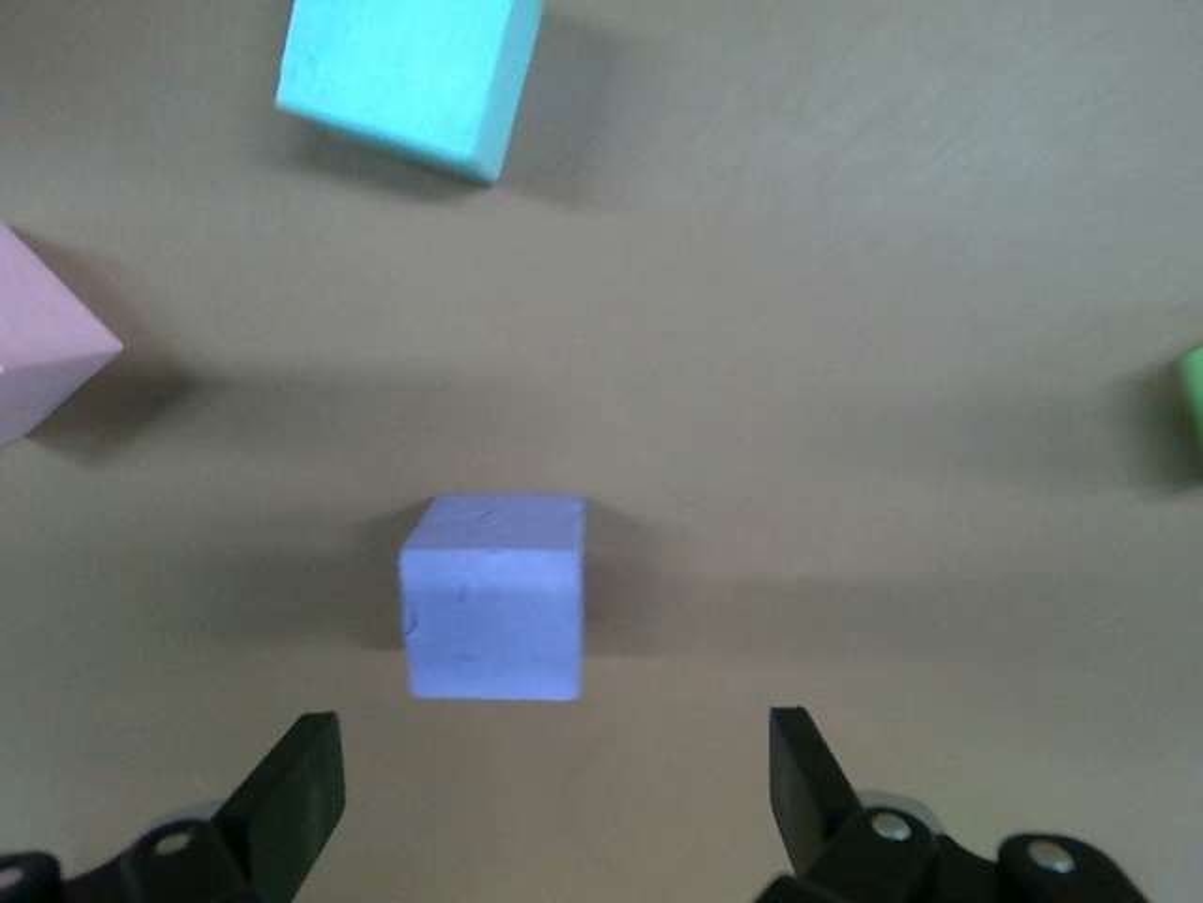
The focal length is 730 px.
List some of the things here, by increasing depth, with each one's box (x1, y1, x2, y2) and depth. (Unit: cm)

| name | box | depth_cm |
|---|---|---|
| cyan block | [276, 0, 541, 182] | 19.7 |
| cyan block | [400, 495, 585, 700] | 23.5 |
| pink block | [0, 224, 122, 444] | 24.9 |

